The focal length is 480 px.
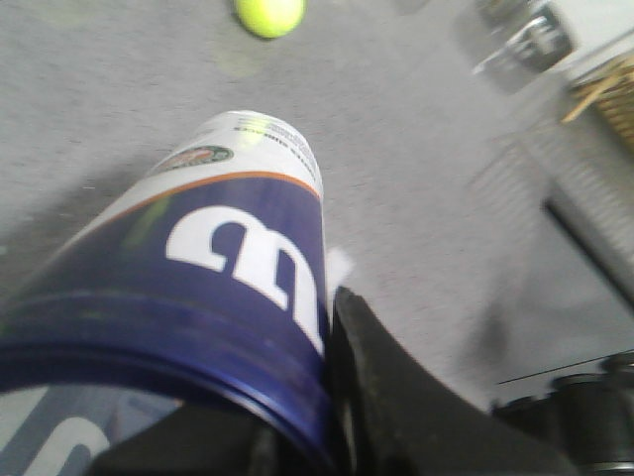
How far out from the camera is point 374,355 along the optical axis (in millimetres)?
89

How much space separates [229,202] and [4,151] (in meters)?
0.26

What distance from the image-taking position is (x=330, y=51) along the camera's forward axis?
22.88 inches

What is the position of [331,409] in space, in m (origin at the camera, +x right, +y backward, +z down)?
(0.002, -0.089, 0.035)

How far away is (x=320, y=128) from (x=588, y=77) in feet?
2.88

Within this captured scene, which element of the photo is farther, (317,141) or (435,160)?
(435,160)

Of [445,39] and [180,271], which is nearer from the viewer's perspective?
[180,271]

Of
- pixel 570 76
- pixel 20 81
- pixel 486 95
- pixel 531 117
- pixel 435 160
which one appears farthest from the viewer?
pixel 570 76

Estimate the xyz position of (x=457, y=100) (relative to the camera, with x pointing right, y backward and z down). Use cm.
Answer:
(20.8, -72.7, -17.2)

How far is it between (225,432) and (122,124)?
337 millimetres

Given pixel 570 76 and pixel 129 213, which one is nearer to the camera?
pixel 129 213

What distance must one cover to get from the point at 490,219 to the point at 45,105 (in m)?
0.51

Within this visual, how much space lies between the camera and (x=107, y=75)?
37.3 centimetres

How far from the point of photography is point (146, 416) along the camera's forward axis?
0.12m

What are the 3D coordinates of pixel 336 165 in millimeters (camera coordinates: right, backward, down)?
(19, -489, -51)

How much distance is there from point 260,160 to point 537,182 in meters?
0.71

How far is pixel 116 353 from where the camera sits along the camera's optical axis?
7.4 centimetres

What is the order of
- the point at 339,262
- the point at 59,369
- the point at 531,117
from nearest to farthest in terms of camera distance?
the point at 59,369 → the point at 339,262 → the point at 531,117

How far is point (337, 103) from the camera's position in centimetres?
53.9

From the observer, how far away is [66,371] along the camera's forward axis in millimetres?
76

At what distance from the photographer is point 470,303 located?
1.690 feet

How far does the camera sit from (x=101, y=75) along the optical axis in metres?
0.37

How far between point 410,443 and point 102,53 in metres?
0.40
